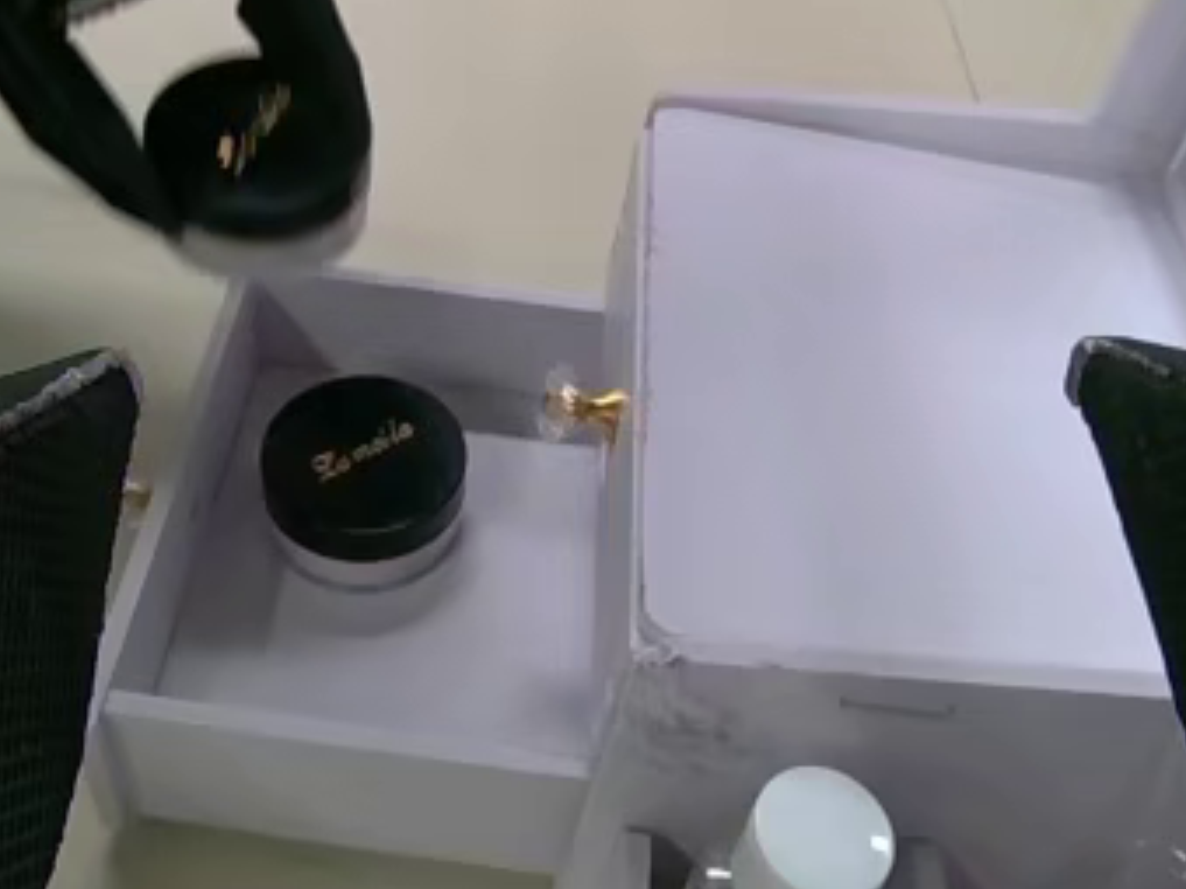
I'm curious how wide the compact near (362, 460) is.
Options: 0.178 meters | 0.050 meters | 0.094 meters
0.050 meters
Pick the nearer of the compact near (362, 460) and the white cap near (813, 862).
Options: the compact | the white cap
the white cap
Distance, the white cap near (813, 862) to the compact near (362, 460)?
Options: 1.192 meters | 0.164 meters | 0.318 meters | 0.616 meters
0.164 meters
